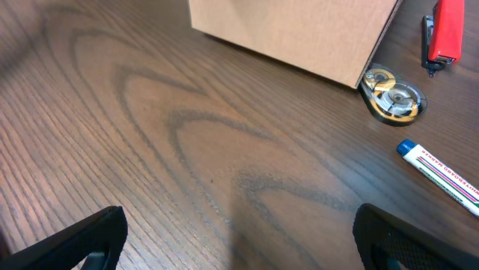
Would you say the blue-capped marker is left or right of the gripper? From what I can see, right.
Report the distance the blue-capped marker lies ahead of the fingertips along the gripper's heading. I'd say 76 mm.
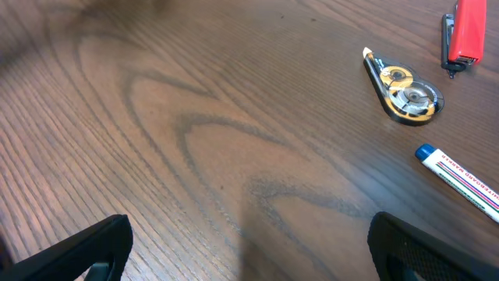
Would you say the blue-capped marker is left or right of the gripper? From what I can see, right.
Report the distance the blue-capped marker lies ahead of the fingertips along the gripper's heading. I'd say 76 mm.
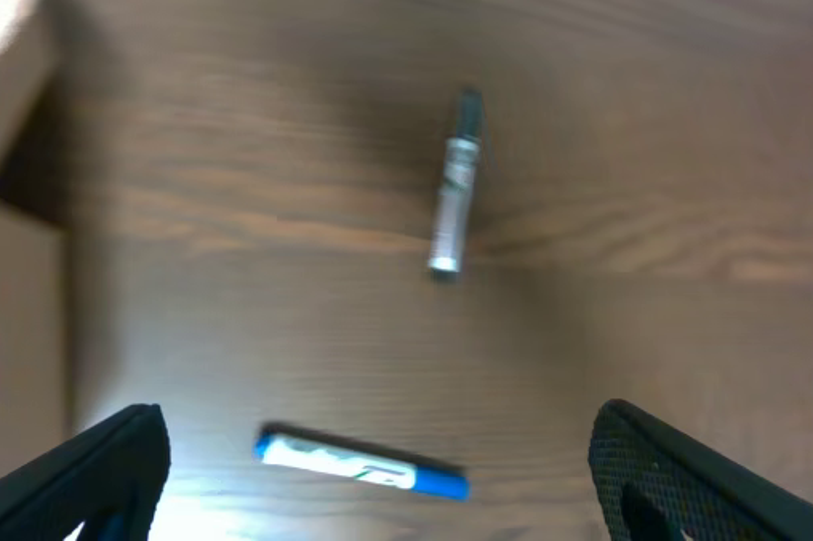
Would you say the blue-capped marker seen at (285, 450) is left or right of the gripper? From what I can see, left.
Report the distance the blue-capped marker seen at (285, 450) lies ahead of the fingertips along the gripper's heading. I'd say 162 mm.
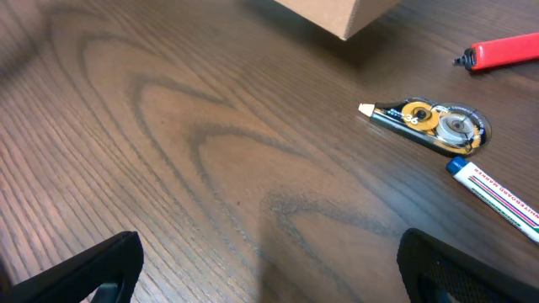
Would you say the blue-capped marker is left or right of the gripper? From what I can see, right.
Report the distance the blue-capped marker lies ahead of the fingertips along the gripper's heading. I'd say 76 mm.
